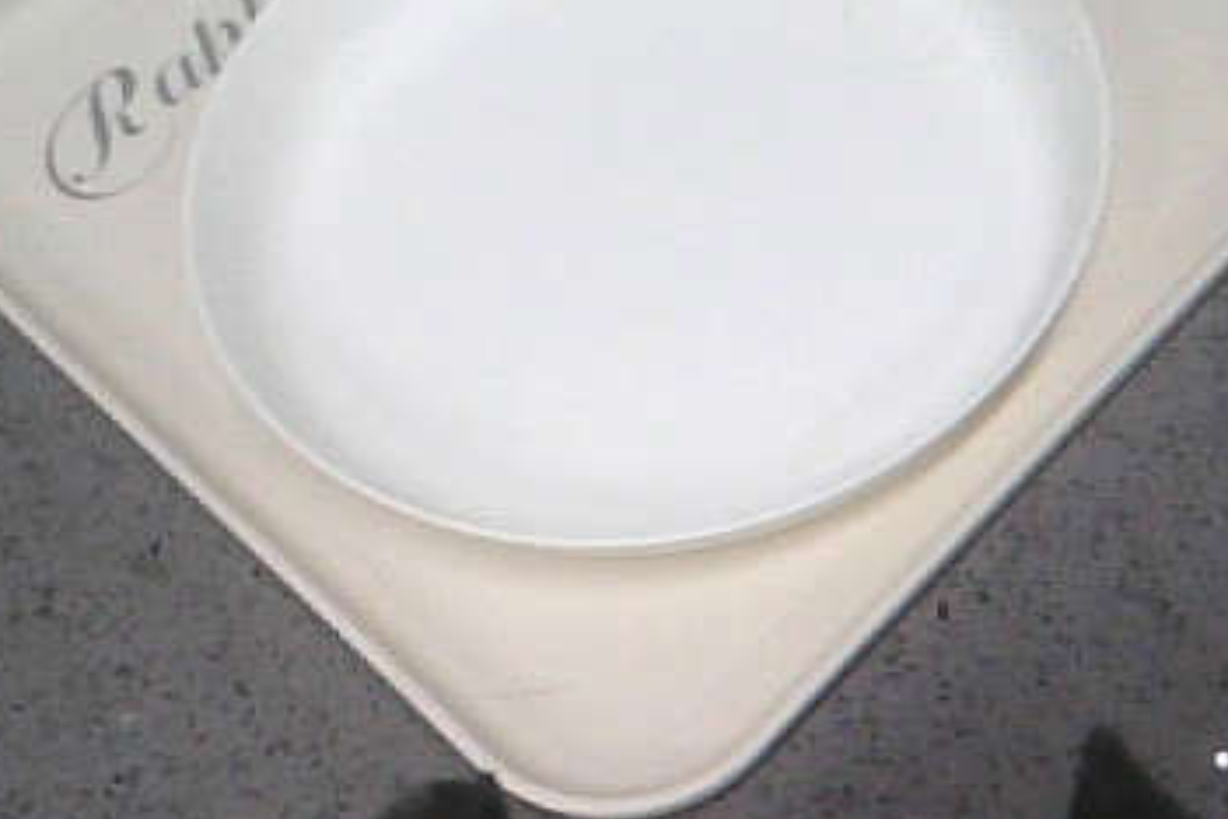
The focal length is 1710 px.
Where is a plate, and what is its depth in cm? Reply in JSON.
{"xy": [652, 176], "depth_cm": 35.9}
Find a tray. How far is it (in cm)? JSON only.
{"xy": [22, 117], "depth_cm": 38.6}
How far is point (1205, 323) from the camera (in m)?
0.332
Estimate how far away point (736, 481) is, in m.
0.321
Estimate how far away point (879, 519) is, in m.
0.316
